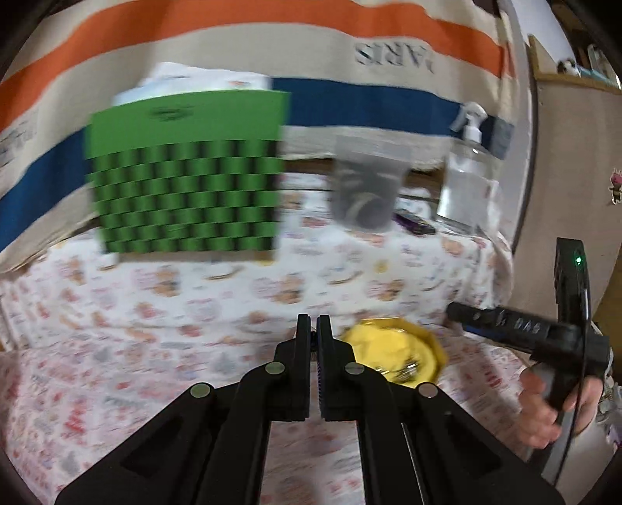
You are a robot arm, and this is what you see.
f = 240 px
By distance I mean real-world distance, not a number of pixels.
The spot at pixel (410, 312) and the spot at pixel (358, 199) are 187 mm apart.
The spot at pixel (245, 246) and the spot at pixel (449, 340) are 326 mm apart.
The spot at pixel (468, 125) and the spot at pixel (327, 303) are 340 mm apart.
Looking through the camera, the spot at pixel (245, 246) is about 198 mm away.
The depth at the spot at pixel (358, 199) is 253 mm.
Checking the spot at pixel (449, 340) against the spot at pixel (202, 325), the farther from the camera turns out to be the spot at pixel (449, 340).
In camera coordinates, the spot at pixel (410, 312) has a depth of 323 mm.
